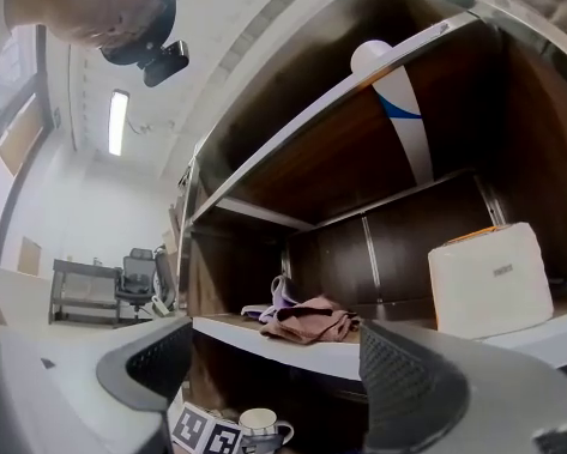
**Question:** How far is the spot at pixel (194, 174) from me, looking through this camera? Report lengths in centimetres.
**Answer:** Approx. 57 centimetres.

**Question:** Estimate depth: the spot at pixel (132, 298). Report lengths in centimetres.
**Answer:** Approx. 174 centimetres.

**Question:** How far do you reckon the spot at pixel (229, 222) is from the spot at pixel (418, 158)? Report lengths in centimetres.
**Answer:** Approx. 56 centimetres.

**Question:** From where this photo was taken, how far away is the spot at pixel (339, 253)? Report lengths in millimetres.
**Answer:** Approx. 598 millimetres.

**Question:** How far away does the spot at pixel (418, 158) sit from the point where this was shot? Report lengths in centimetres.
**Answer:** Approx. 32 centimetres.

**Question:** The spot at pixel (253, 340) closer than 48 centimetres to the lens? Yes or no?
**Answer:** Yes.

